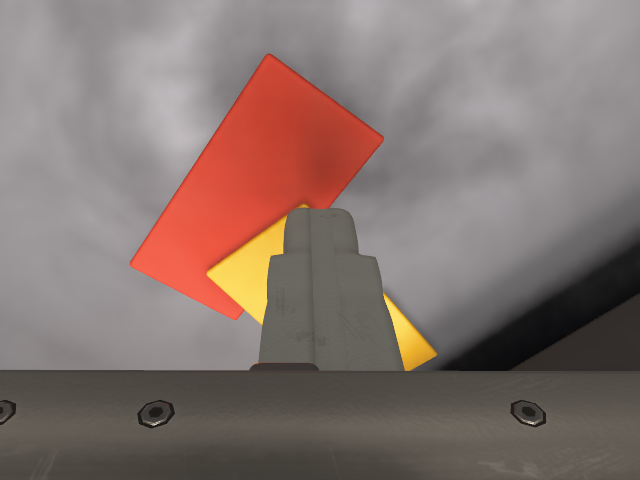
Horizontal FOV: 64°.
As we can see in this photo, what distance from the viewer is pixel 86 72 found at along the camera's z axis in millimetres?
169

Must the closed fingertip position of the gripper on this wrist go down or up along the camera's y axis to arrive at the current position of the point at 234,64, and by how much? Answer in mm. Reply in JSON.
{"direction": "up", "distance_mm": 56}

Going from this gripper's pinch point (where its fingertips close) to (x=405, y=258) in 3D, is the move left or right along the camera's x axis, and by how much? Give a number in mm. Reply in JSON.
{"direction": "right", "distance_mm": 35}

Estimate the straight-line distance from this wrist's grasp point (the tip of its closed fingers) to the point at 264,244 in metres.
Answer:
0.040

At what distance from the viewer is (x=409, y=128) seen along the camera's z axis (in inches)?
7.23

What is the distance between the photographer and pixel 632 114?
0.184 m

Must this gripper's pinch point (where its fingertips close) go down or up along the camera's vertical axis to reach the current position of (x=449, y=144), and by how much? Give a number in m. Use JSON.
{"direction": "up", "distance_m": 0.033}

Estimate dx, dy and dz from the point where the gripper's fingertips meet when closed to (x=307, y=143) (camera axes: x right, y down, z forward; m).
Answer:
(-0.004, -0.033, 0.018)

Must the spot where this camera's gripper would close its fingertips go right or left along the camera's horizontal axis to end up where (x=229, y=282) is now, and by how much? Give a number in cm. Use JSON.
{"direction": "left", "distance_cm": 3.6}

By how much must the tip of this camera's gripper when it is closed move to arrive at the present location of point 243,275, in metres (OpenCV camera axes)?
(-0.030, 0.015, 0.041)

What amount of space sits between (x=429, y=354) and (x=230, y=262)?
10.1 cm

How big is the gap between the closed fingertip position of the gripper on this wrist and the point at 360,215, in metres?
0.041

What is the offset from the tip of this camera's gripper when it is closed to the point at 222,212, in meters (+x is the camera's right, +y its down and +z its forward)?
(-0.036, -0.009, 0.030)

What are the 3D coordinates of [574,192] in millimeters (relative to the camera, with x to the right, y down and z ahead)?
(98, -18, 199)

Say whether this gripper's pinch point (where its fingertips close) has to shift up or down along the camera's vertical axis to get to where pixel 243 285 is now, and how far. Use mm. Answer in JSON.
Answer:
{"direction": "down", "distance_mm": 19}

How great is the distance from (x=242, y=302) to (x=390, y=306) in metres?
0.062

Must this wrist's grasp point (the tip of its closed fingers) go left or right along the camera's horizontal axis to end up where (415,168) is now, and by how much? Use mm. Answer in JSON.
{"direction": "right", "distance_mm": 36}

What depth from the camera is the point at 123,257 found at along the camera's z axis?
0.205 metres

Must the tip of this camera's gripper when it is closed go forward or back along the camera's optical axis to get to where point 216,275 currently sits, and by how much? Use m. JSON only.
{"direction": "forward", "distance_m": 0.040}

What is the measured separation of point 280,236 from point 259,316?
1.57 inches
